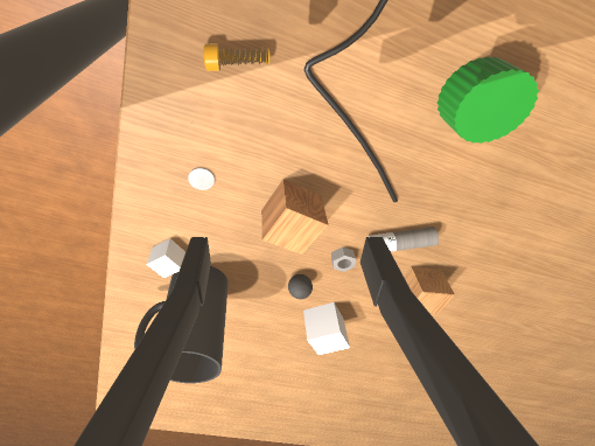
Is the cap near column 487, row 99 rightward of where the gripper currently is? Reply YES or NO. YES
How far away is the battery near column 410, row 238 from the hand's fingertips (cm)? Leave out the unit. 26.3
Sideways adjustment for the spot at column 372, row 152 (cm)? right: 9.2
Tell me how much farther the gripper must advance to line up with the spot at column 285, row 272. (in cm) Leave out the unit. 18.4
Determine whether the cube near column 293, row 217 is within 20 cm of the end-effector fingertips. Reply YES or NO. YES
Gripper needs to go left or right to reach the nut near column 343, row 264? right
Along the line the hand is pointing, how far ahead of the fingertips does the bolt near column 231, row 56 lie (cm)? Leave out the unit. 15.4
